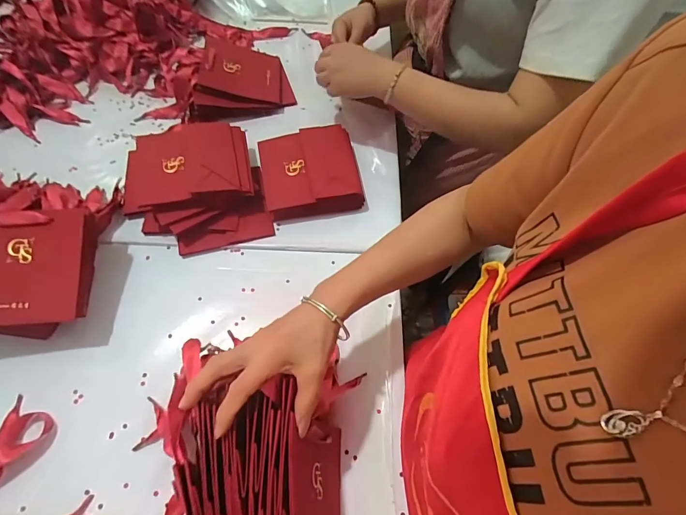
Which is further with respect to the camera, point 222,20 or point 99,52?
point 222,20

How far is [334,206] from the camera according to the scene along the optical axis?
55.7 centimetres

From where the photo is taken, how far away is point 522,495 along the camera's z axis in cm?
16.6

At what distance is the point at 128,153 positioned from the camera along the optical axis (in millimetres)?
609

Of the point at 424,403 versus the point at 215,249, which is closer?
the point at 424,403

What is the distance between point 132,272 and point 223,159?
20.7cm

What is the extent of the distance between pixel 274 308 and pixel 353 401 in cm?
16.1

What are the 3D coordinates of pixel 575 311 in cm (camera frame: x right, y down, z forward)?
(10.8, 2.5, 17.0)

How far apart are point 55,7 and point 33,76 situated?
0.498 ft

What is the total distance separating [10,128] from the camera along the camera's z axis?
2.046ft

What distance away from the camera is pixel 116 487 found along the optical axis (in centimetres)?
39.9

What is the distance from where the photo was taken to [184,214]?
51.8 centimetres

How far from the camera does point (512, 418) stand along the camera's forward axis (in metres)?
0.180

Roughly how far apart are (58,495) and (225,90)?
614mm

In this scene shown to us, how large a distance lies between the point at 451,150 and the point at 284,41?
430mm

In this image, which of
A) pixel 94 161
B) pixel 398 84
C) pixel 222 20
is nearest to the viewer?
pixel 398 84

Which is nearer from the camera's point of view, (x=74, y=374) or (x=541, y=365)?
(x=541, y=365)

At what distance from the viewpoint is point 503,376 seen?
0.616 ft

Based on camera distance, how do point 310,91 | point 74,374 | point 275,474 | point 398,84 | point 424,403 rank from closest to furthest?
1. point 275,474
2. point 424,403
3. point 74,374
4. point 398,84
5. point 310,91

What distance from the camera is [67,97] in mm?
676

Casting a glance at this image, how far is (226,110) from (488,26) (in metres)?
0.438

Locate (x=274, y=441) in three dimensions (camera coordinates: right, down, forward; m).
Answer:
(-0.056, 0.151, 0.300)

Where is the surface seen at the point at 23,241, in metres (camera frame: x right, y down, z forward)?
(-0.384, -0.019, 0.441)
